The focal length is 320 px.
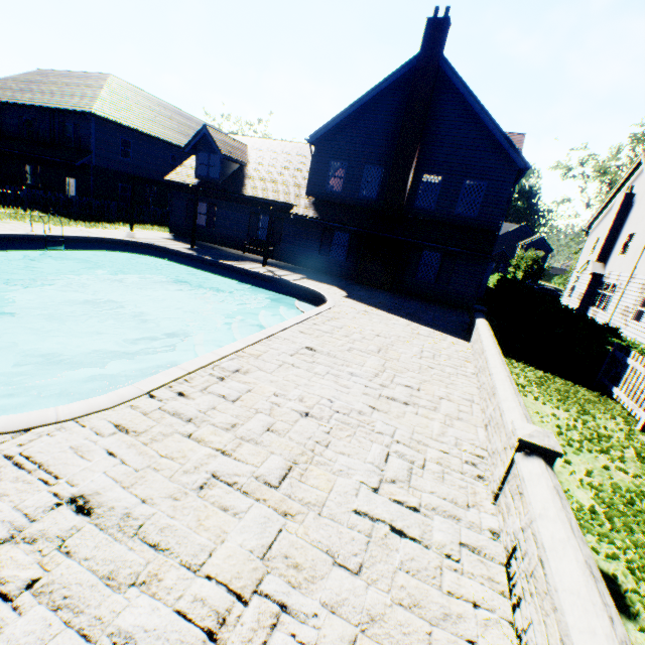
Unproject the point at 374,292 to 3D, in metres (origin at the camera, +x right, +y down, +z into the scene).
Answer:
(2.60, -1.49, 16.14)

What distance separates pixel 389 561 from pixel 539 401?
6.22 m

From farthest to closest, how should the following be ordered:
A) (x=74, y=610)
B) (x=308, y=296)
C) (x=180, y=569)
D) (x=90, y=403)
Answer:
(x=308, y=296) → (x=90, y=403) → (x=180, y=569) → (x=74, y=610)

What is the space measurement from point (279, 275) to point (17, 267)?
34.8 ft

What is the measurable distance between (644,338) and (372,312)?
1494cm

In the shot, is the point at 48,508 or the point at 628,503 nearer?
the point at 48,508

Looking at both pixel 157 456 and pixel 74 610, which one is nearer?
pixel 74 610

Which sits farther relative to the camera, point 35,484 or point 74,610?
point 35,484

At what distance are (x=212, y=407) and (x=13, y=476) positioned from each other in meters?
2.07

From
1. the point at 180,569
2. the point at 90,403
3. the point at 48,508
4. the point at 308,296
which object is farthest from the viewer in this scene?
the point at 308,296

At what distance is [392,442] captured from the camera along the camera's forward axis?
4.65 m

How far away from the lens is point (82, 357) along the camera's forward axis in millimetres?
9875

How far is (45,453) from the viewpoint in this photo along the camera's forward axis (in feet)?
10.9

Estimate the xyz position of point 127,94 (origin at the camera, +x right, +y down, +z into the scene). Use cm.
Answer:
(-1710, -2002, 2828)

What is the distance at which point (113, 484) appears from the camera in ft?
10.3

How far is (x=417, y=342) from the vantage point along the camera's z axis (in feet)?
31.5

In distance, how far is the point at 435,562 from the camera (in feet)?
9.91

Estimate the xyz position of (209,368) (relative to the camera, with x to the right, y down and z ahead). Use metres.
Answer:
(-1.99, 0.80, 5.66)

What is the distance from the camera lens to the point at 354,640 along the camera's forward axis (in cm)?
232

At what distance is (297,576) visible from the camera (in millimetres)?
2660

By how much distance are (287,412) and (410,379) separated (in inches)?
125

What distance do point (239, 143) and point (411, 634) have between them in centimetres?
2582

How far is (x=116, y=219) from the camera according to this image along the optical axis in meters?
23.8
